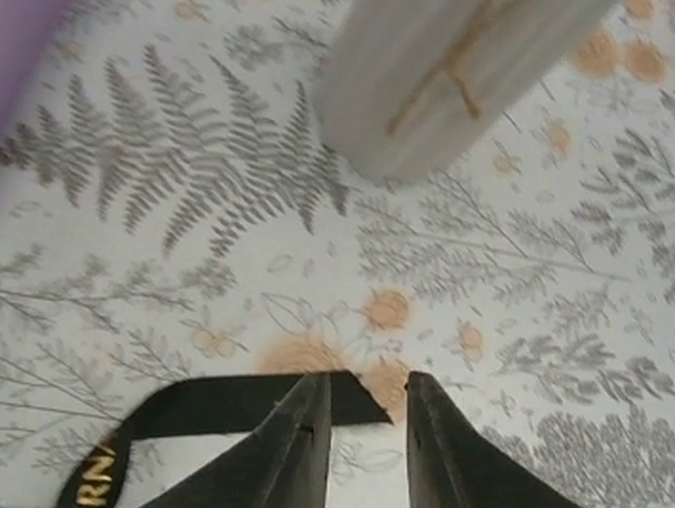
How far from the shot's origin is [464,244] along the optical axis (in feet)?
1.23

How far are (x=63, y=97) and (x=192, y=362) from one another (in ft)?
0.43

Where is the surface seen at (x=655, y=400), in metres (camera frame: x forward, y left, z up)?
(0.383, -0.168, -0.077)

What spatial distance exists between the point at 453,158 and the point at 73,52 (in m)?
0.18

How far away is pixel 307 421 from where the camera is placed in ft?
0.43

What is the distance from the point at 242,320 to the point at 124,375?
5.5 cm

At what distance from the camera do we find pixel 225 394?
1.044 feet

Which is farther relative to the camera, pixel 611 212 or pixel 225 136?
pixel 611 212

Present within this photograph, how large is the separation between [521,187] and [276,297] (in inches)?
5.84

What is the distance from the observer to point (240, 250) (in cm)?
34.1

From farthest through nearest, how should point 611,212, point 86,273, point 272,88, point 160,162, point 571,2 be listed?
point 611,212
point 272,88
point 160,162
point 86,273
point 571,2

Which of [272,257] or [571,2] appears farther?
[272,257]

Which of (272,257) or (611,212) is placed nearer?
(272,257)

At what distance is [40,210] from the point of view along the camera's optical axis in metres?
0.32

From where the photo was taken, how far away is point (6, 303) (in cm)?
30.6

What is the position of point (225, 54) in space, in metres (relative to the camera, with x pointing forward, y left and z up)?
(0.367, 0.053, 0.096)

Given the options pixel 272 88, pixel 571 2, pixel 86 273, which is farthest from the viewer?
pixel 272 88

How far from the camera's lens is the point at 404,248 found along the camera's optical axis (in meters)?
0.36

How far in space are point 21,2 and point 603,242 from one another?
0.30 meters

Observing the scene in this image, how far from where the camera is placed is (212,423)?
1.031 feet

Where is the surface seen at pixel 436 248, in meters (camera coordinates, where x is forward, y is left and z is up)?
(0.370, -0.049, 0.003)

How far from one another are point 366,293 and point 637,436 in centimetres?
16.2

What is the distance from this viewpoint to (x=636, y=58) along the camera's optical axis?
0.45 meters
